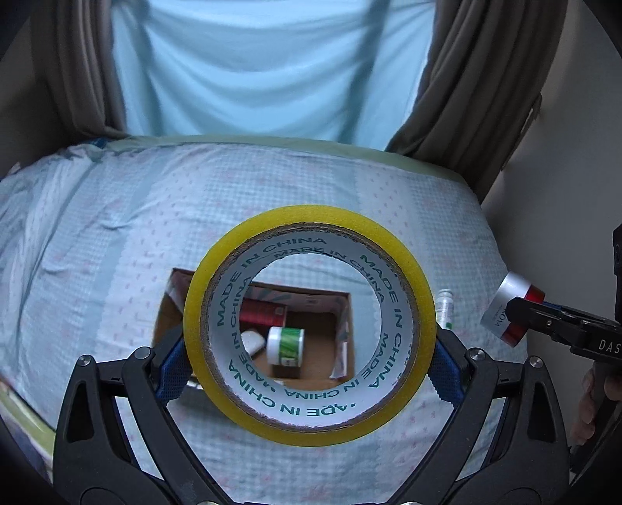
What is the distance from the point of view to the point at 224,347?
9.0cm

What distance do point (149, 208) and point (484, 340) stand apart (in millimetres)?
917

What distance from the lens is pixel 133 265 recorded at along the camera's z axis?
1.424ft

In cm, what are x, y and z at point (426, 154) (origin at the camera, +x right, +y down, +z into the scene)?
(43.1, -31.3, 78.7)

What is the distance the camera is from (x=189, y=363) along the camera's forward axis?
80 mm

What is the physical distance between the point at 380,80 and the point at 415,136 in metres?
0.260

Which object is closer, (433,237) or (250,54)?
(433,237)

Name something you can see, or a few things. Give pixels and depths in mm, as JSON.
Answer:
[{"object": "green label", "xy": [286, 345], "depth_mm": 344}, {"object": "red container", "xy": [262, 313], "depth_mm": 396}]

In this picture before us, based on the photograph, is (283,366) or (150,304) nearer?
(283,366)

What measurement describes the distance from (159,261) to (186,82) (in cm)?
75.9

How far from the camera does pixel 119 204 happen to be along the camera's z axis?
517 millimetres

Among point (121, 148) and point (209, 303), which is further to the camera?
point (121, 148)

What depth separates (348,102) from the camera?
838 mm

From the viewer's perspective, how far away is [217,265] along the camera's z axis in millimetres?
84

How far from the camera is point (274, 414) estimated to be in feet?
0.247

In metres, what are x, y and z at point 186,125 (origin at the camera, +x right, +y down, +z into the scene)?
(-0.568, -0.512, 0.895)

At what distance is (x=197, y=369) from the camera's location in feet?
0.248

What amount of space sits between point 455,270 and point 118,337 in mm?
804
